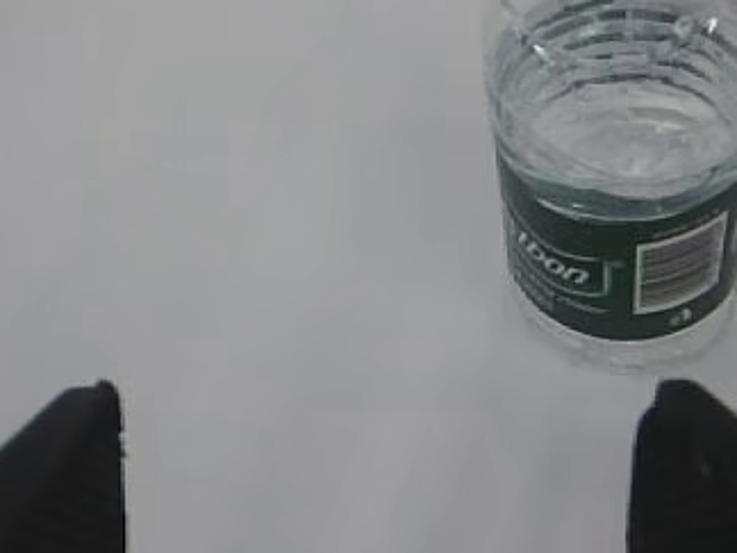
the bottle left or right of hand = right
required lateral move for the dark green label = right
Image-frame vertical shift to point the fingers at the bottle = up
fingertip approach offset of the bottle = 9.8 cm
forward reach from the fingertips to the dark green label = 11.4 cm
